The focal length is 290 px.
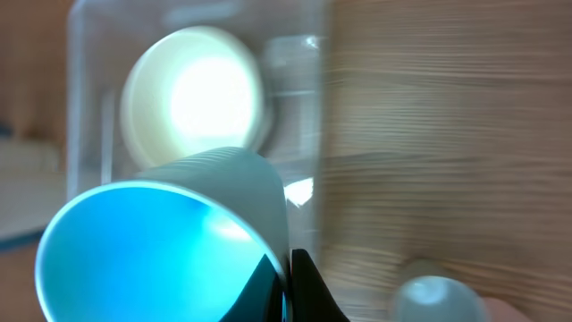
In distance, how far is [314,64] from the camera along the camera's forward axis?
0.38 meters

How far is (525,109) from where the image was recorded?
311 millimetres

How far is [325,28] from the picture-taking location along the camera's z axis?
37.3 cm

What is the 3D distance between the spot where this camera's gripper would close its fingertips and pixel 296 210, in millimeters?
291

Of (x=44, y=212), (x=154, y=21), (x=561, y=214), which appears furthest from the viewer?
(x=154, y=21)

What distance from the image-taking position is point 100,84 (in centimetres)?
48.4

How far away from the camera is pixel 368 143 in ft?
1.18

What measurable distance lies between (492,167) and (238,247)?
1.005 feet

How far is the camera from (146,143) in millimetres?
343

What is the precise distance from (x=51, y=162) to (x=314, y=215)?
45.6 centimetres

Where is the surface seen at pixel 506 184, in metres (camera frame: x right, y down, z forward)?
(0.245, 0.027, 0.316)

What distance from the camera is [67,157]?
50.6 centimetres

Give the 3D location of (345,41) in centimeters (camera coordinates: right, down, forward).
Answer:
(7.8, -15.0, 36.6)

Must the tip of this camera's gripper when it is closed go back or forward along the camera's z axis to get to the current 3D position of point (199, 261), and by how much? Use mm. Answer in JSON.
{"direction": "forward", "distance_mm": 54}

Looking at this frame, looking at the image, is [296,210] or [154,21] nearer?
[296,210]

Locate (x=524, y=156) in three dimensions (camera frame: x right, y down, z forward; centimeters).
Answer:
(26.1, -0.3, 31.1)

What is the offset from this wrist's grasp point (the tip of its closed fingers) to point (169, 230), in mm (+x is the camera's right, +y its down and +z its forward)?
(-55, -1, 46)

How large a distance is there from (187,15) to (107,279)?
1.388 feet

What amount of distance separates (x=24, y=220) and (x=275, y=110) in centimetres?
33.0

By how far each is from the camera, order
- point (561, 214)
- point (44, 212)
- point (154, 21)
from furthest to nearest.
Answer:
point (154, 21) → point (44, 212) → point (561, 214)

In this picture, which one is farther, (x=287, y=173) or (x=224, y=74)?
(x=287, y=173)

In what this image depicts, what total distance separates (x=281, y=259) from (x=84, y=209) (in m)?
0.07

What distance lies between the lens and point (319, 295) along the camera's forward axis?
2.48 inches

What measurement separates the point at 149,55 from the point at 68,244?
29.5 centimetres

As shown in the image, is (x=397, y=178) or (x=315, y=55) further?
(x=315, y=55)

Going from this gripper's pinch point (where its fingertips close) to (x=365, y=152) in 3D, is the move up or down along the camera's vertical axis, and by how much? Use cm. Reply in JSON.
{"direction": "up", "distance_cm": 4.4}

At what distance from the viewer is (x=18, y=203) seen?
327 millimetres
